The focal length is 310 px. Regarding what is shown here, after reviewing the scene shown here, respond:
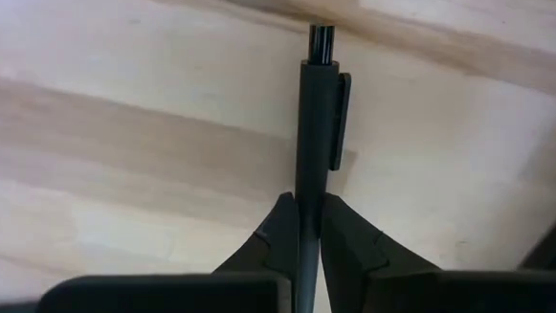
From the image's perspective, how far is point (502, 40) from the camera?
0.084 meters

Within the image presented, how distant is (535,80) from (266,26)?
0.262ft

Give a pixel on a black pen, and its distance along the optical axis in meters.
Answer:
[315,122], 0.088 meters

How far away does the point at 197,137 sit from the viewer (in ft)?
0.354

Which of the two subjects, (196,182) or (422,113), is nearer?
(422,113)

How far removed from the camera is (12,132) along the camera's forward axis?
0.114m

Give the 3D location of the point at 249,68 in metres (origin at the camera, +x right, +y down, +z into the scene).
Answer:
(-0.009, -0.027, 0.095)

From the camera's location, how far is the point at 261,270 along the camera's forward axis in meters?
0.060

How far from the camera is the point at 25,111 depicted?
10.9 centimetres

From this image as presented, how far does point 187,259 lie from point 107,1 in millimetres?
103

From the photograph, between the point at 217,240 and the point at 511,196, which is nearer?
the point at 511,196

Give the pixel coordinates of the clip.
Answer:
[340, 122]

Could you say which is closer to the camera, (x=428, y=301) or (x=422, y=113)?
(x=428, y=301)

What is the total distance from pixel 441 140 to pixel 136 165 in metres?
0.107

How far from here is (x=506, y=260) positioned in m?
0.123

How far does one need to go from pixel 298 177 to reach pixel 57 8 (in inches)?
3.40

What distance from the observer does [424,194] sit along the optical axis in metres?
0.111

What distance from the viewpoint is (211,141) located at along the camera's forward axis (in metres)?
0.108

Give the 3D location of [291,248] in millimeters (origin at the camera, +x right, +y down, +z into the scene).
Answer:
(3, 20, 69)
